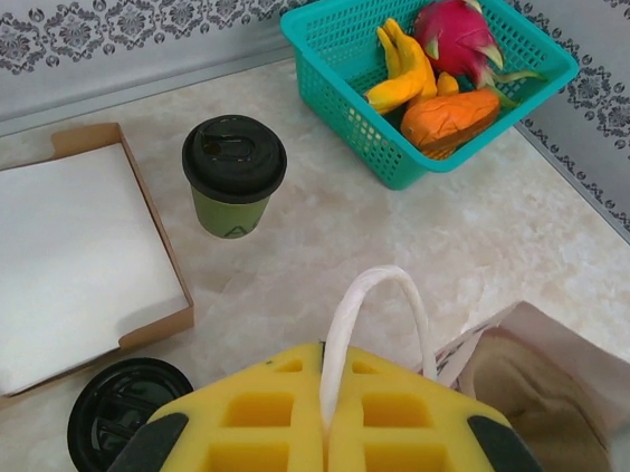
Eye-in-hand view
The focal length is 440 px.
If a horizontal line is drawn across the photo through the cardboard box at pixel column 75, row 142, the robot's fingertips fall below it.
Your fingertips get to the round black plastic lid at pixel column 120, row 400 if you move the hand 6 inches left, 8 inches down and 7 inches forward.
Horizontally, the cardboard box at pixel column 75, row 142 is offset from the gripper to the left.
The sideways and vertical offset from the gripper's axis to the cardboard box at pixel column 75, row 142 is 10 inches left and 2 inches down.
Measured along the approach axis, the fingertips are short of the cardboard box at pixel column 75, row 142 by 13 inches.
